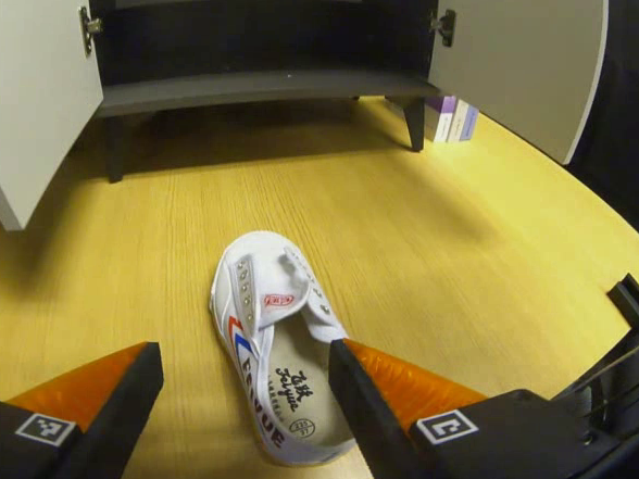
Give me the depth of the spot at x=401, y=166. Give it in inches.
Approx. 19.4 inches
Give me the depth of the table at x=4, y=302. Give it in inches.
Approx. 9.3 inches
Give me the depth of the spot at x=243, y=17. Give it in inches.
Approx. 19.9 inches
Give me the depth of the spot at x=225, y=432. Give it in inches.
Approx. 8.3 inches
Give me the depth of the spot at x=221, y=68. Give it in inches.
Approx. 16.6 inches
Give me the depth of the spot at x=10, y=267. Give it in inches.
Approx. 10.4 inches
